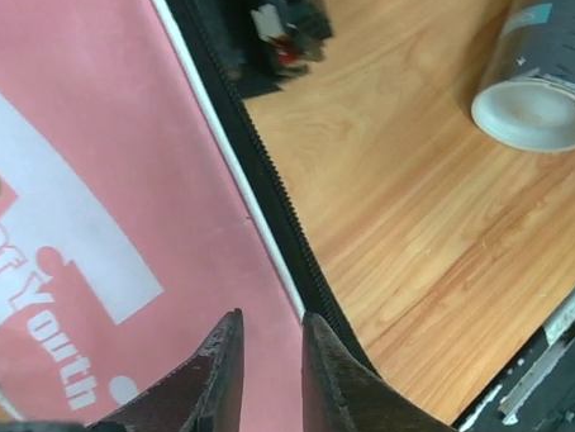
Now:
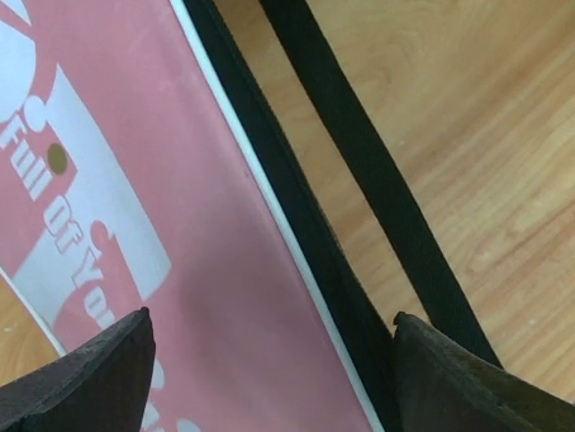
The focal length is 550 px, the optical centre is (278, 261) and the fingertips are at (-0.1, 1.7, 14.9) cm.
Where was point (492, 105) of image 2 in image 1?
[368, 219]
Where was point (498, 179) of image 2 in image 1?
[371, 278]
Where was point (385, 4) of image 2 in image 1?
[292, 125]
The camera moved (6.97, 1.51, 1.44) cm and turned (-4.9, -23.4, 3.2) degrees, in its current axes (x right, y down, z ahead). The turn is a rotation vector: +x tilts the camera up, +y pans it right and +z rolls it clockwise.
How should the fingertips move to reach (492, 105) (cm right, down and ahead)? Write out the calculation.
In image 1: (368, 219)
Lens distortion: small
Without the rotation = (368, 219) rotated by (4.9, 23.4, -3.2) degrees = (629, 146)
Parallax in x = 629 - 492 = 137 px
Pixels from centre = 629 - 278 = 351 px
Depth = (focal length · move right - pixels from centre · move ahead) / parallax = (550 · 6.97 - 351 · 1.44) / 137 = (3833.5 - 505.44) / 137 = 3328.06 / 137 = 24.3 cm
Right of the camera = (x - centre x) · depth / focal length = (492 - 278) · 24.3 / 550 = 9.5 cm
Down from the camera = (y - centre y) · depth / focal length = (105 - 261) · 24.3 / 550 = -6.9 cm
From the fingertips = (right, down, depth) - fingertips = (9.5, -6.9, 24.3) - (-0.1, 1.7, 14.9) = (9.6, -8.6, 9.4) cm
Would the fingertips close on that exact spot? no
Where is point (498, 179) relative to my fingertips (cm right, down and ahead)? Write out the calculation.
In image 1: (371, 278)
Lens distortion: small
Without the rotation = (371, 278) rotated by (4.9, 23.4, -3.2) degrees = (635, 216)
Parallax in x = 635 - 498 = 137 px
Pixels from centre = 635 - 278 = 357 px
Depth = (focal length · move right - pixels from centre · move ahead) / parallax = (550 · 6.97 - 357 · 1.44) / 137 = (3833.5 - 514.08) / 137 = 3319.42 / 137 = 24.2 cm
Right of the camera = (x - centre x) · depth / focal length = (498 - 278) · 24.2 / 550 = 9.7 cm
Down from the camera = (y - centre y) · depth / focal length = (179 - 261) · 24.2 / 550 = -3.6 cm
From the fingertips = (right, down, depth) - fingertips = (9.7, -3.6, 24.2) - (-0.1, 1.7, 14.9) = (9.8, -5.3, 9.3) cm
Would the fingertips close on that exact spot? no
